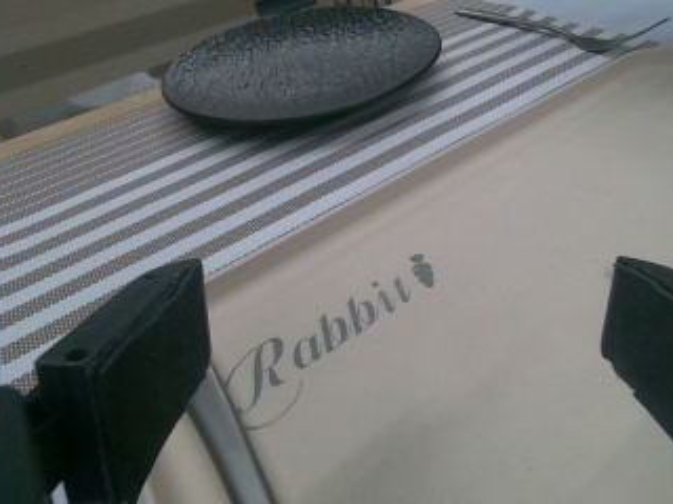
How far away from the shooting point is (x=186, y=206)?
259 millimetres

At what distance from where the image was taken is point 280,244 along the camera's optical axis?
20.6 centimetres

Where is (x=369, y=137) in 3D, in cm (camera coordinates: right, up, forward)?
(2.1, 7.2, 28.4)

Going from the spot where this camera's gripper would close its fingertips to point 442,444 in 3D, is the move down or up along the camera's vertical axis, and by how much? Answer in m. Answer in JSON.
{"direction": "down", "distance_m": 0.053}

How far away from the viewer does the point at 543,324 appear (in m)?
0.167

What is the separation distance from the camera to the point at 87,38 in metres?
1.203

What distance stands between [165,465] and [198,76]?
0.289 meters

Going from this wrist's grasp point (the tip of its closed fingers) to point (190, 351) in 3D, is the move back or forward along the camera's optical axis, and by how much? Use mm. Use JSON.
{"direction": "back", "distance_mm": 29}

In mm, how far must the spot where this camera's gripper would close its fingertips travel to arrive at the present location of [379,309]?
72

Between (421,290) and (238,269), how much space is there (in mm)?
79

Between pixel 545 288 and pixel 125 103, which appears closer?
pixel 545 288

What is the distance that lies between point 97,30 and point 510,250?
4.445ft

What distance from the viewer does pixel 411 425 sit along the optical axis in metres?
0.147

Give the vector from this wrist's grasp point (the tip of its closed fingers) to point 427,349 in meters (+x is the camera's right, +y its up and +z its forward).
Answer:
(0.019, -0.029, 0.053)

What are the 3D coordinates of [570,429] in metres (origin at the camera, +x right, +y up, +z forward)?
(0.073, -0.055, 0.138)

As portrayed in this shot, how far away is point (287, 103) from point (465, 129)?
4.72 inches

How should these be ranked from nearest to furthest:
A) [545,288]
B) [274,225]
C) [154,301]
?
[154,301] → [545,288] → [274,225]

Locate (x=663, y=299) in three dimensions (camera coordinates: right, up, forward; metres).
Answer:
(0.057, -0.008, 0.077)

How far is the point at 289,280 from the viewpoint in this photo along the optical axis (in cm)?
20.2

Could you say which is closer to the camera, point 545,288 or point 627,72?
point 545,288

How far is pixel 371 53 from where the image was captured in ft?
1.166

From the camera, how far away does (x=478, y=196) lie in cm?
22.4

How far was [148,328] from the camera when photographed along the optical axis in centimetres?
7.0

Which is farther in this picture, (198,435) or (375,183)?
(375,183)

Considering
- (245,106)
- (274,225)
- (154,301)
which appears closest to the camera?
(154,301)

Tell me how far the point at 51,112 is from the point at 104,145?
44.75 inches

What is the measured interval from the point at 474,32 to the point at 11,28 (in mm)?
1191
